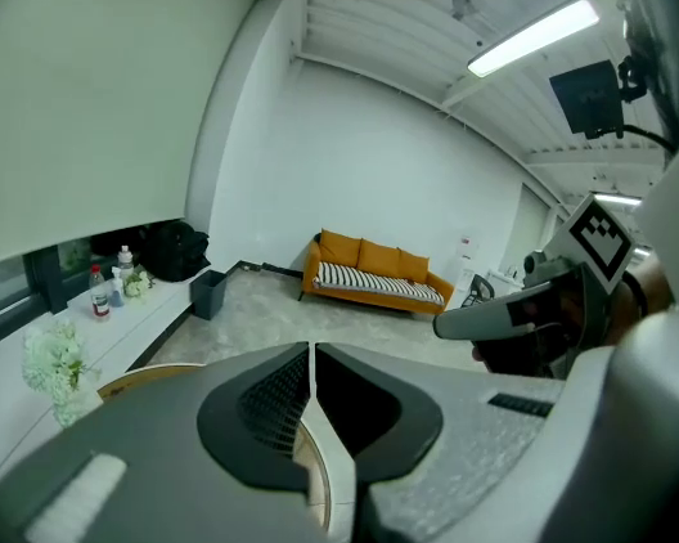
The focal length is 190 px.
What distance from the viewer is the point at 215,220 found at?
3.978 feet

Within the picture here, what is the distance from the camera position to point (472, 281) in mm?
2819

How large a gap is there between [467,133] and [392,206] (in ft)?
5.563

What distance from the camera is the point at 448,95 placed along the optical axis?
5.742 feet

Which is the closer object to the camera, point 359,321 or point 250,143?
point 250,143

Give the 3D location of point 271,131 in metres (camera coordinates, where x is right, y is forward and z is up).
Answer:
(-0.750, 1.820, 1.604)

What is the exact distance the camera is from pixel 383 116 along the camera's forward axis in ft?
6.505

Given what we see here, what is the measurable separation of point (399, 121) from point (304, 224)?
5.935ft

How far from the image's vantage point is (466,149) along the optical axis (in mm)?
2294

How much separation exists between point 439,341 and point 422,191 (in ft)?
6.064

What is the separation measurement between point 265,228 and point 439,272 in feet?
8.310

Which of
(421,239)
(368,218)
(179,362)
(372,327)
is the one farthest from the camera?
(421,239)

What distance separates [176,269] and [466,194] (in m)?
3.409

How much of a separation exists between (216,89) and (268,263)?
1909mm

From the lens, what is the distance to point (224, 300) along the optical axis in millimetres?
1529

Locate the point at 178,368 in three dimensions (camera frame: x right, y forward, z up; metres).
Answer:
(-0.463, 0.437, -0.302)

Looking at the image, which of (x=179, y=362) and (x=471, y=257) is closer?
(x=179, y=362)

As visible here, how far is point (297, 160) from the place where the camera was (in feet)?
6.541

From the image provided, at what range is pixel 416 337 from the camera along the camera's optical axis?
1942mm

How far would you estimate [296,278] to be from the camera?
8.110ft

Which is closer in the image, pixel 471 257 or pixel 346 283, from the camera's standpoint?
pixel 346 283

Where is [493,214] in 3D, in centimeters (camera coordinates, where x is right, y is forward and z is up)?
(254.1, 272.1, 87.2)

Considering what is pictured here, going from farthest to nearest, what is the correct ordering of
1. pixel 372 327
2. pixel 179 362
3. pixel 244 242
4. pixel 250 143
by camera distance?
pixel 244 242
pixel 372 327
pixel 250 143
pixel 179 362
